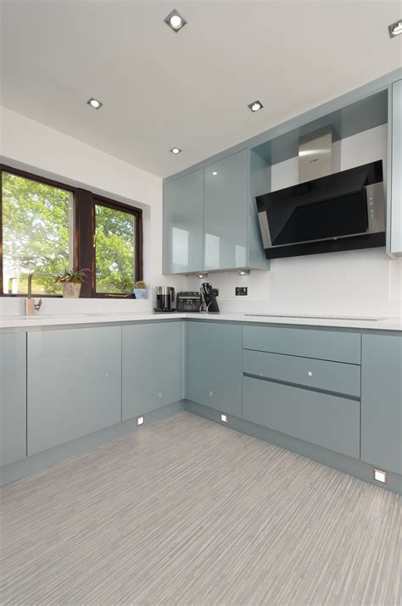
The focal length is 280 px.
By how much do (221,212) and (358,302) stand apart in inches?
54.3

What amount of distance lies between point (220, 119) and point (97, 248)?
1.57 metres

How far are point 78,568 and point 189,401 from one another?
5.19 feet

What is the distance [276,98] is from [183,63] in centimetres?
68

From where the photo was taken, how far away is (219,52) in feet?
5.03

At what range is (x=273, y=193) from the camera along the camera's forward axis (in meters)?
2.30

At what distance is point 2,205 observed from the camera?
6.88ft

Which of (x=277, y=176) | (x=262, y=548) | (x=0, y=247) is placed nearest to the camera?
(x=262, y=548)

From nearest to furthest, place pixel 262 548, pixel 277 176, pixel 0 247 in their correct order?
pixel 262 548, pixel 0 247, pixel 277 176

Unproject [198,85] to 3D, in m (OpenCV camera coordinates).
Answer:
(-0.01, -1.38, 1.76)

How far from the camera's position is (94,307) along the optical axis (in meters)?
2.53

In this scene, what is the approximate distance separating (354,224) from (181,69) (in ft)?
4.86

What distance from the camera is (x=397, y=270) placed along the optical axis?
192 centimetres

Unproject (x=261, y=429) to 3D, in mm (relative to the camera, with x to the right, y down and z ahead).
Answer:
(444, 926, 2037)

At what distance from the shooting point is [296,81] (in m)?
1.74

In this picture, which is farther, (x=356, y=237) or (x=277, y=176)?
(x=277, y=176)

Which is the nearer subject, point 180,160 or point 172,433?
point 172,433

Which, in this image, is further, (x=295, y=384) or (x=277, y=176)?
(x=277, y=176)

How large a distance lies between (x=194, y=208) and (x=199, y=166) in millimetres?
400

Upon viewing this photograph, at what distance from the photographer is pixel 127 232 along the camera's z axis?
3023 millimetres

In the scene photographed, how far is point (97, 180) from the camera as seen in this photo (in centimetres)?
253

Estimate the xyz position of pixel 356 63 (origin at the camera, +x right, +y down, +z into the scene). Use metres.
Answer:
(0.90, -1.38, 1.61)

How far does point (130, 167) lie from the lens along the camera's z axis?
2801 mm
